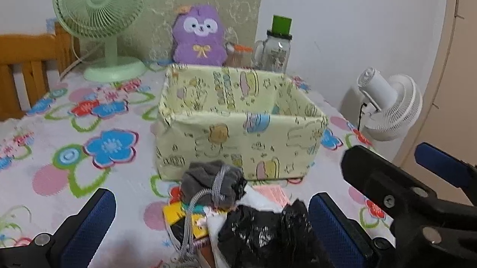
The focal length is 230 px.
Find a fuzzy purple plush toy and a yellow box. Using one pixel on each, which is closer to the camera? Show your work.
Fuzzy purple plush toy: pixel (199, 31), depth: about 56.9 cm
Yellow box: pixel (253, 120), depth: about 23.6 cm
Compare the depths: 23.6 < 56.9
Answer: yellow box
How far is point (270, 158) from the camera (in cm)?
26.9
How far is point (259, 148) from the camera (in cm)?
25.8
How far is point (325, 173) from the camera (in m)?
0.317
